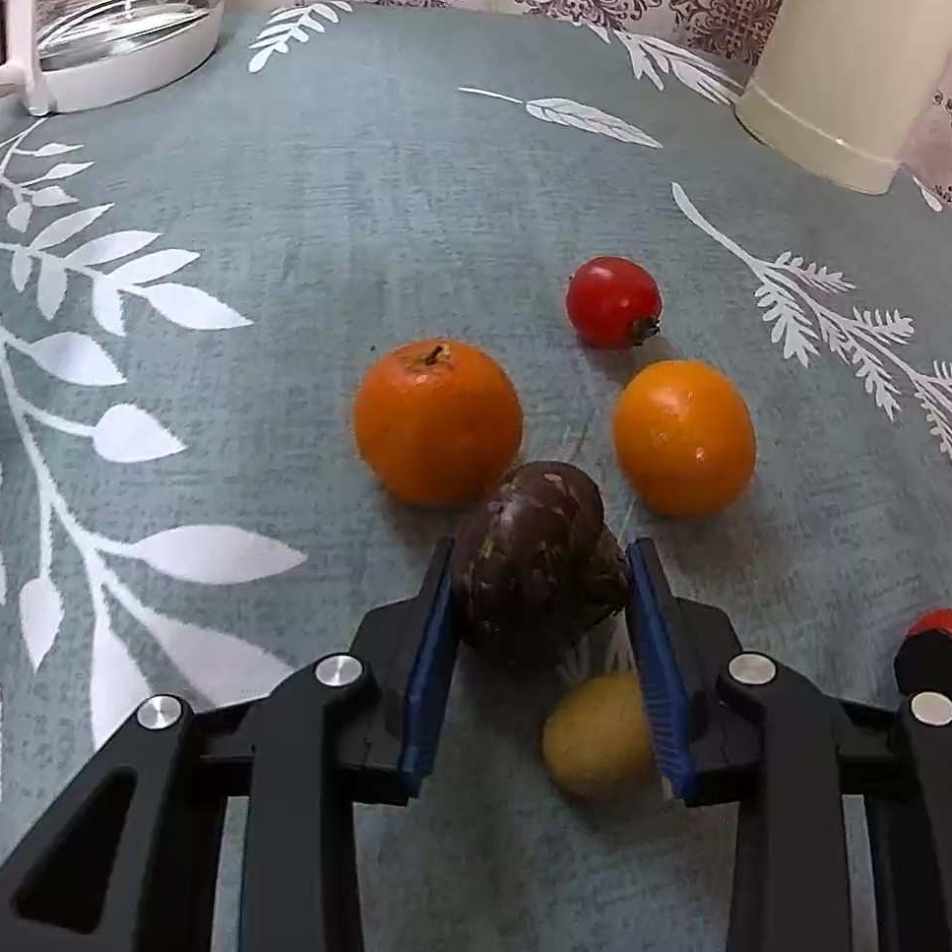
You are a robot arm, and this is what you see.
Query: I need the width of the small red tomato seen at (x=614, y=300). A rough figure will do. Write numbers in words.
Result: one inch
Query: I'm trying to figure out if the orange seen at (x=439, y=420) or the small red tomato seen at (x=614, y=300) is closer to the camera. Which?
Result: the orange
